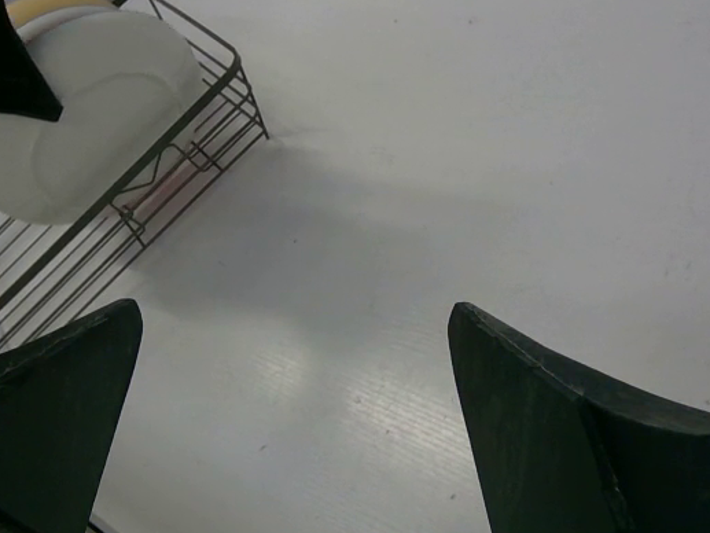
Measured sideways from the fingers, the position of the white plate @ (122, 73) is 13.9 centimeters to the left.
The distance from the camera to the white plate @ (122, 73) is 40.3 centimeters.
